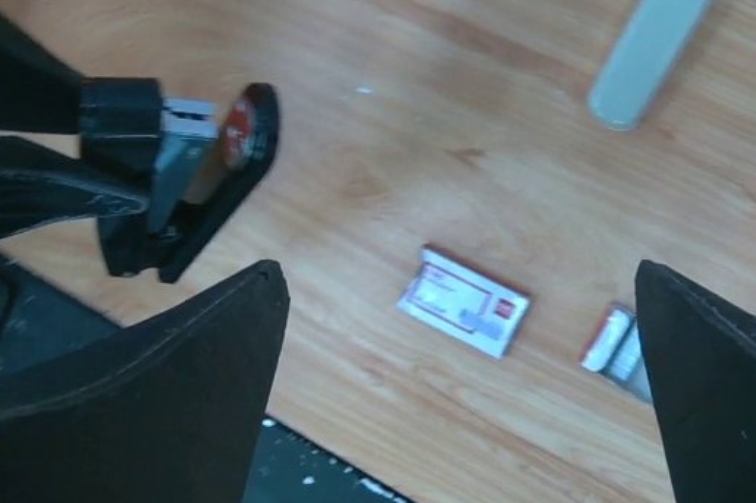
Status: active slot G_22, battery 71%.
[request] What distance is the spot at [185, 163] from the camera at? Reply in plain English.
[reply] The z-distance from the camera to the spot at [185, 163] is 0.223 m.
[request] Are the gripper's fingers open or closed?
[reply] The gripper is open, with a wide gap between its fingers.
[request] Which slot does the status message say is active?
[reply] Slot G_22
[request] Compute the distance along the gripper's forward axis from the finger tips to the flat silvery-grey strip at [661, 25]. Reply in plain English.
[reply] Only counting the approach direction, the flat silvery-grey strip at [661, 25] is forward of the fingertip plane by 0.174 m.
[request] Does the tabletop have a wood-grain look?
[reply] Yes, the tabletop has a wood-grain look.
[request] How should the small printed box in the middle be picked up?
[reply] Grip its sides gently, without crushing it.
